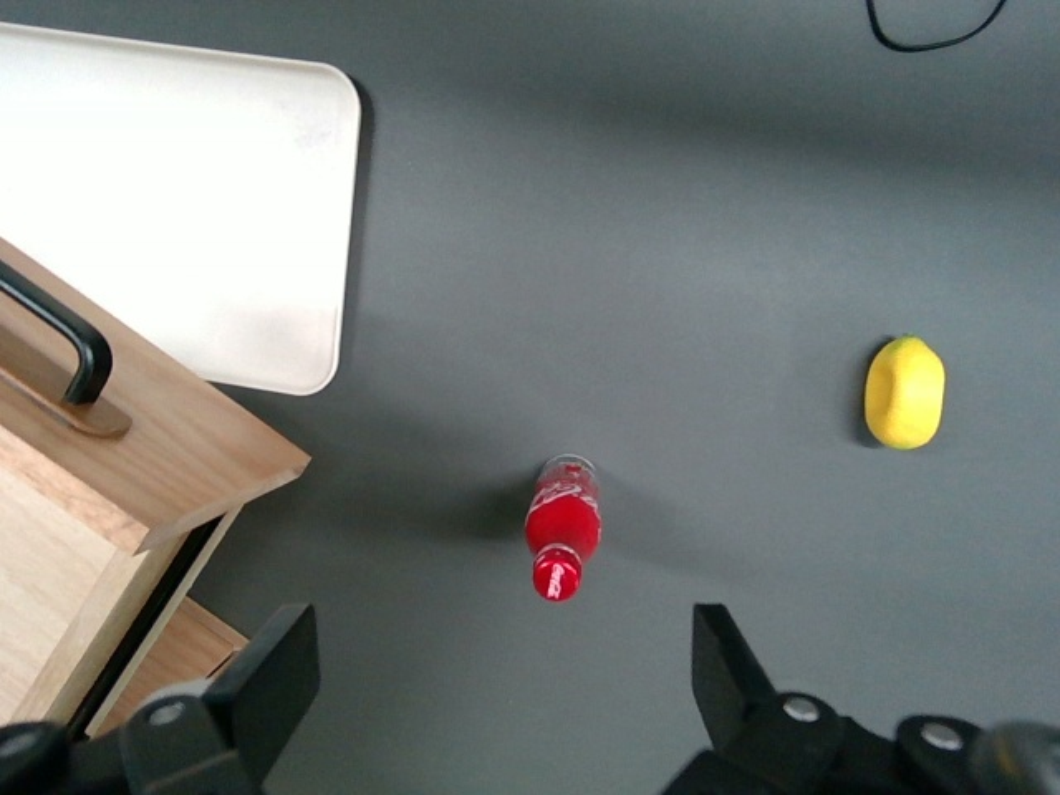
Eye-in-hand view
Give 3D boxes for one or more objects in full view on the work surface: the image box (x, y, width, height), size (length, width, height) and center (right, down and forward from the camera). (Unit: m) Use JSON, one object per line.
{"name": "red coca-cola bottle", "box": [525, 454, 76, 147], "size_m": [0.046, 0.039, 0.188], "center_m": [0.025, 0.080, 0.452]}
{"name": "yellow lemon", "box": [865, 336, 81, 113], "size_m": [0.080, 0.043, 0.050], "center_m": [0.282, -0.006, 0.482]}

